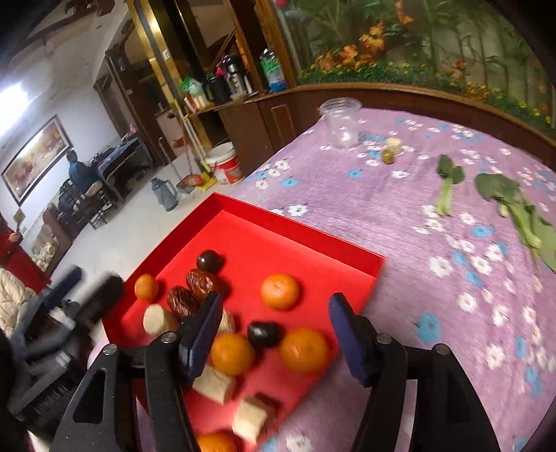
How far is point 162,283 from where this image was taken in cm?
24.2

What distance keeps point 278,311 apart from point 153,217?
7.513 feet

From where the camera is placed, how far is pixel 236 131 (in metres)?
1.465

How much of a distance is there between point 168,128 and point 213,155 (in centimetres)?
271.0

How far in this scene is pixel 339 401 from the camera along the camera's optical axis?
0.124 m

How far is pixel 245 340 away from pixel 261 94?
1.481 meters

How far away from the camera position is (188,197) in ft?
6.719

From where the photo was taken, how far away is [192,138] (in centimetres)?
180.1

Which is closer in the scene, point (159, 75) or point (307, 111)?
point (307, 111)

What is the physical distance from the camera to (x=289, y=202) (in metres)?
0.297

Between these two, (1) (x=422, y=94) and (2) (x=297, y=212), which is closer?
(2) (x=297, y=212)

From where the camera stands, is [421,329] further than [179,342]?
Yes

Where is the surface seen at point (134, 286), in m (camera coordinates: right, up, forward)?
(-0.180, -0.060, 0.227)

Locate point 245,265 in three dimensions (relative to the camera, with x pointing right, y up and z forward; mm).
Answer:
(-32, -28, 231)

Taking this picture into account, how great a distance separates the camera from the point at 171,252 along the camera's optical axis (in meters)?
0.261

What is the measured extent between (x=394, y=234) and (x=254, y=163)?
1595mm

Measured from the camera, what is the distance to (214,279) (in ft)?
0.657

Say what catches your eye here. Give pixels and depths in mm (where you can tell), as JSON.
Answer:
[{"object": "dark round fruit", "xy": [263, 334], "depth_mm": 159}, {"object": "purple flowered cloth", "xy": [434, 313], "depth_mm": 143}, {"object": "clear plastic cup", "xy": [342, 121]}, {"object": "tray", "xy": [312, 243], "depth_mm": 214}, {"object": "small green fruit", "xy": [387, 156], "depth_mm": 289}]
